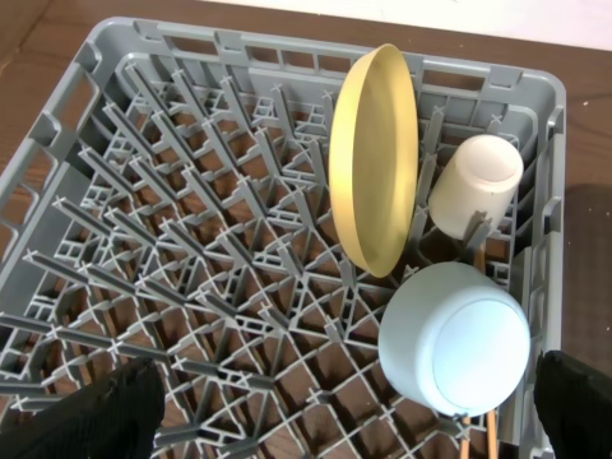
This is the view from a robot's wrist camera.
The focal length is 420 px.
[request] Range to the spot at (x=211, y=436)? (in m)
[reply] Its depth is about 0.372 m.
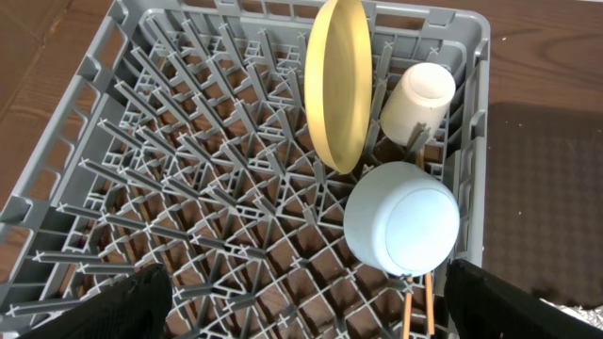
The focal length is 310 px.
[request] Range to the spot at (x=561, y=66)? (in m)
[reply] Its depth is about 0.431 m.
